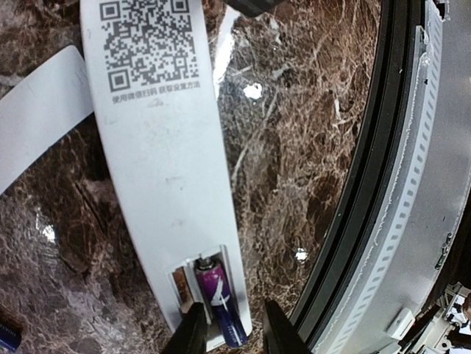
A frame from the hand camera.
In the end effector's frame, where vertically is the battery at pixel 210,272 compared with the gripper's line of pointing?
2.2 cm up
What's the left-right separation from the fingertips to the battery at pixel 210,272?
0.9 cm left
